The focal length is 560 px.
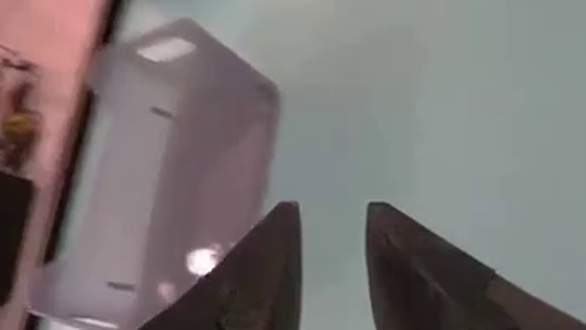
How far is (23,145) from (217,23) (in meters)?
3.099

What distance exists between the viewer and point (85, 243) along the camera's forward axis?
42.1cm

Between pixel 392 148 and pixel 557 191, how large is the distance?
3.68 inches

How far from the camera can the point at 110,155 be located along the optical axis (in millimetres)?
444

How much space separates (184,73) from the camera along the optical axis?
43.4 centimetres

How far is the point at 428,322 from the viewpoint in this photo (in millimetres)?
72

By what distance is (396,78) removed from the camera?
0.331m

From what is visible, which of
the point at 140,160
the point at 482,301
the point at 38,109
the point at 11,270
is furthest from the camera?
the point at 38,109

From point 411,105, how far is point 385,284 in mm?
241

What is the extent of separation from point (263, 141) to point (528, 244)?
0.190 meters

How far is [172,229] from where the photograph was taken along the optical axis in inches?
17.01

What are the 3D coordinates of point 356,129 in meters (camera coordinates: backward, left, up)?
(-0.340, -0.038, 0.022)

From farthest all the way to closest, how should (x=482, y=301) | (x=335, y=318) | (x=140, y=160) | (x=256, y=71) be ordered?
1. (x=140, y=160)
2. (x=256, y=71)
3. (x=335, y=318)
4. (x=482, y=301)

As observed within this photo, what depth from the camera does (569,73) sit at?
263mm

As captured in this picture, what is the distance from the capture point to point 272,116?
39.4 cm

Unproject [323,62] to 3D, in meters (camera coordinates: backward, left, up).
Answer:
(-0.377, -0.021, 0.070)

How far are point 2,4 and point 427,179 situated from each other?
16.124 ft

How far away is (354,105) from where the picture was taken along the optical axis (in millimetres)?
347

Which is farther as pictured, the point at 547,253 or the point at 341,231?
the point at 341,231

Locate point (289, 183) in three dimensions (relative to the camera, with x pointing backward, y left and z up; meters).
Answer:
(-0.365, 0.002, -0.011)

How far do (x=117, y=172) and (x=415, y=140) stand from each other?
0.820 ft

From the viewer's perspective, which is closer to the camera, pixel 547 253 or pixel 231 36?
pixel 547 253

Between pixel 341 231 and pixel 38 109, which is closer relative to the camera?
pixel 341 231
